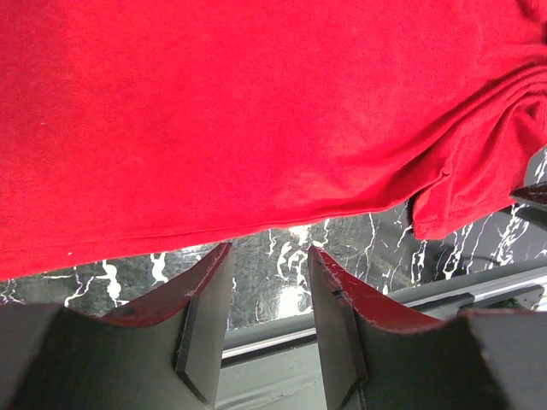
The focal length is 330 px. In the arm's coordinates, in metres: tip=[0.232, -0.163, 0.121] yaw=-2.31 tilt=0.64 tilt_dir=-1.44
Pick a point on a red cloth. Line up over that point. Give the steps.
Red cloth: at (167, 124)
Where the gripper would land: (208, 182)
Error right in the picture: about -0.024 m
Error up in the picture: about 0.042 m
Picture right, in the arm's axes = (cos(yaw), sin(yaw)) = (cos(-2.31), sin(-2.31)) = (-0.674, -0.739)
Picture up, in the arm's axes = (-sin(yaw), cos(yaw)) = (0.739, -0.674)
Move = error right * picture right + error up * picture up = -0.024 * (-0.674, -0.739) + 0.042 * (0.739, -0.674) = (0.047, -0.011) m
New position = tip + move = (0.232, -0.163) + (0.047, -0.011) = (0.279, -0.174) m
Length of the move = sqrt(0.047^2 + (-0.011)^2) = 0.048 m
Lined up before the move (within 0.02 m)? 0.048 >= 0.02, so no
